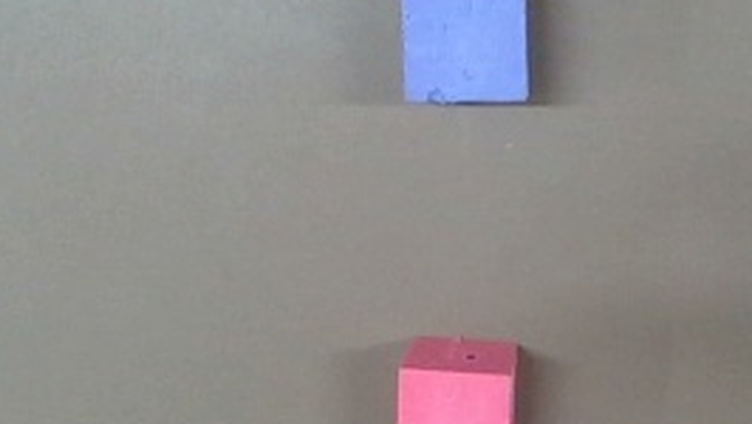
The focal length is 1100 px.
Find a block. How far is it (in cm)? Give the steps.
Position in the image: (456, 385)
Edges: (400, 404), (513, 411)
Size in pixels = √((513 − 400)² + (411 − 404)²) = 113 px
Physical size ≈ 6.0 cm
Distance from the camera = focal length × physical size / size in pixels = 1100 × 6.0 / 113 = 58.4 cm
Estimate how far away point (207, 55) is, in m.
0.615
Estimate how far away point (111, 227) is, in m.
0.633
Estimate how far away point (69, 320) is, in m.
0.643
